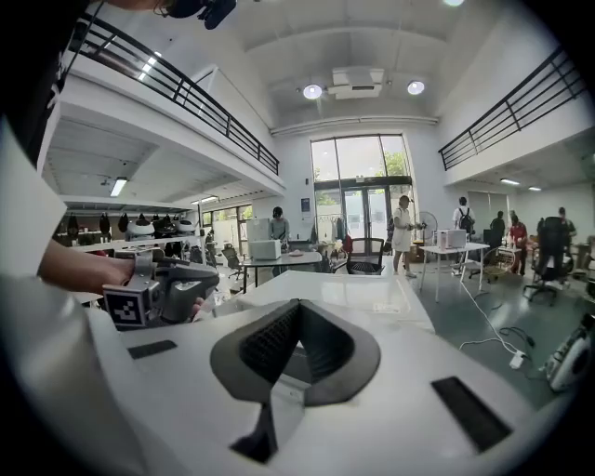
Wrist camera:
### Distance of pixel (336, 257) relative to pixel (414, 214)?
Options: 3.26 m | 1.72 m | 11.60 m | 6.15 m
3.26 m

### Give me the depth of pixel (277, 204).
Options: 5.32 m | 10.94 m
5.32 m

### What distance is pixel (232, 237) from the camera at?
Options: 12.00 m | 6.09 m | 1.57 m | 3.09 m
6.09 m

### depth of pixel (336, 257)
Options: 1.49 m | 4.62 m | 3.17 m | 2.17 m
4.62 m

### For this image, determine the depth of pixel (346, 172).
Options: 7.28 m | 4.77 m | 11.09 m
4.77 m

